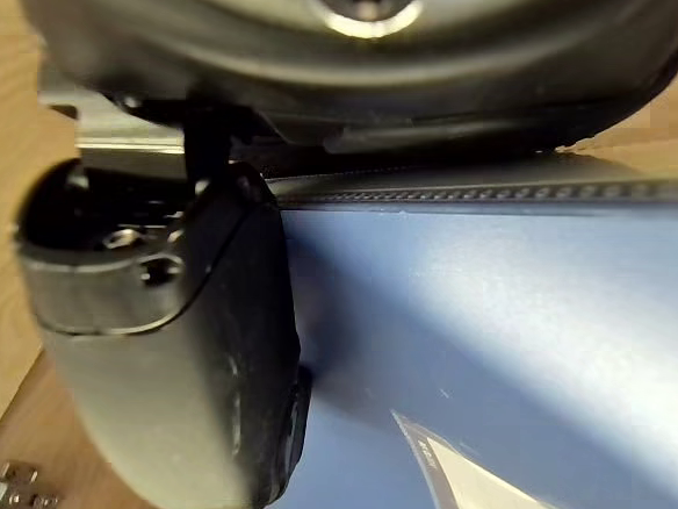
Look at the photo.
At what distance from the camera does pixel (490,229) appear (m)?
0.055m
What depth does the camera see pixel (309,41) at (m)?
0.040m
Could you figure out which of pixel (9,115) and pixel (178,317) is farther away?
Pixel (9,115)
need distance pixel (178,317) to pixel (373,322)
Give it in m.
0.041m
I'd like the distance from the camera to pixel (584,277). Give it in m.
0.050m
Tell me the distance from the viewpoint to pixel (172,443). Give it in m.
0.062m
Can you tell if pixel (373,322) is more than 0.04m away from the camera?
Yes
